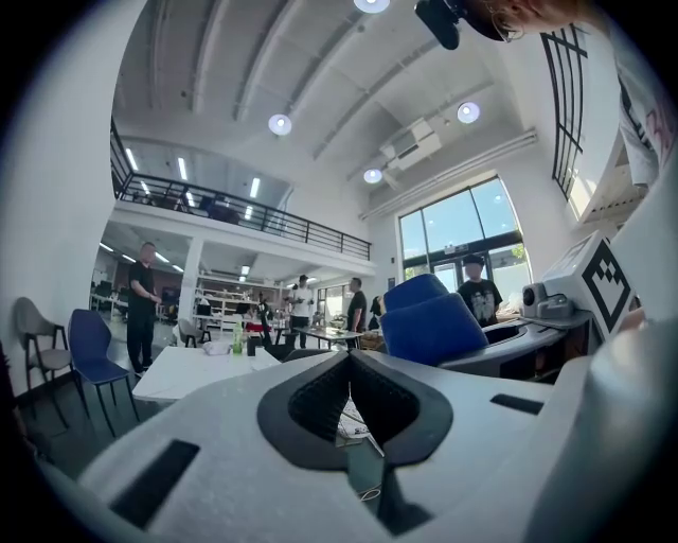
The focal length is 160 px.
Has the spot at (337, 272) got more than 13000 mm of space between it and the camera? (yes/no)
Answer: no
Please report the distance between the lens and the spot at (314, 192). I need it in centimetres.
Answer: Around 495.7 cm.
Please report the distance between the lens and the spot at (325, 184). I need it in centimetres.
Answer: I'd estimate 519.4 cm.
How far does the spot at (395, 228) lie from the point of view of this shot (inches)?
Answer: I'd say 208.3 in.
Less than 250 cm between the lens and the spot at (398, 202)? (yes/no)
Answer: no
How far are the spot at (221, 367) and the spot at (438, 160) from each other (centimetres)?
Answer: roughly 613.8 cm
